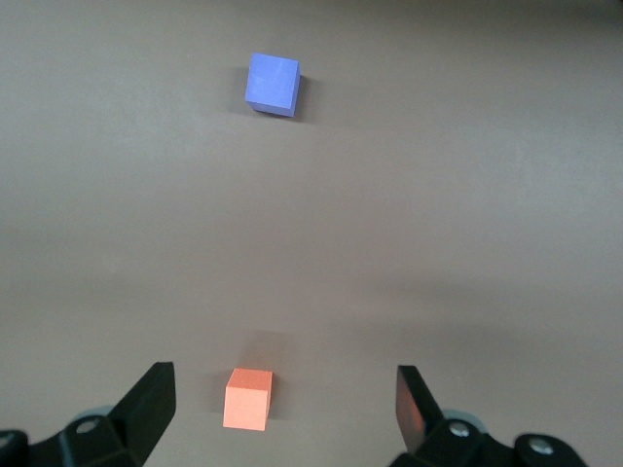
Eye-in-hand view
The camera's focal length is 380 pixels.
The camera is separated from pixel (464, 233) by 564 mm.
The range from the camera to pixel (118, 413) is 113 mm.
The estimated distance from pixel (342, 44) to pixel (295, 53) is 67 mm.
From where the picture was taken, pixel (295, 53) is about 529 mm away.
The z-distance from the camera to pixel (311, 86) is 535 mm.
